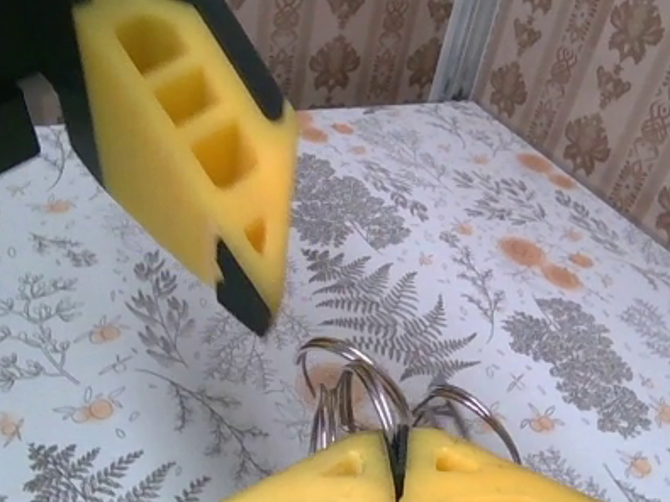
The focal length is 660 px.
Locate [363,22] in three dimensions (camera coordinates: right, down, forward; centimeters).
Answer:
(3.4, -27.1, 77.3)

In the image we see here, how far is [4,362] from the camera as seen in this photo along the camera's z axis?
1.268 feet

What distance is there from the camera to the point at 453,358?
44.5cm

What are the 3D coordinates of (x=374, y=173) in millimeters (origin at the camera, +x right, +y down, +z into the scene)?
(37, -73, 625)

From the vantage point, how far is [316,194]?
22.83 inches

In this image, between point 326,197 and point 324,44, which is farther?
point 324,44

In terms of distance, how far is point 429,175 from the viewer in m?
0.641

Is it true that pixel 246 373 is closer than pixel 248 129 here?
No

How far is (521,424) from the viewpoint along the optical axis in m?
0.407

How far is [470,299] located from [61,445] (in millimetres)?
289

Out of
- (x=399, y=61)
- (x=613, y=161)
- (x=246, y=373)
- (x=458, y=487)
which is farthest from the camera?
(x=399, y=61)

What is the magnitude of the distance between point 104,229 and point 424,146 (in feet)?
1.120

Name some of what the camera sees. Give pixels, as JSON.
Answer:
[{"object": "keyring", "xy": [355, 404]}]

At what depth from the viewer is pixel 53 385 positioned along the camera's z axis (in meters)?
0.379

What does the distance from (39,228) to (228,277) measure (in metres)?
0.405

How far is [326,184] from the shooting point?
59.6cm

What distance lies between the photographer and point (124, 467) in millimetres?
346

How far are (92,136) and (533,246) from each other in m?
0.484
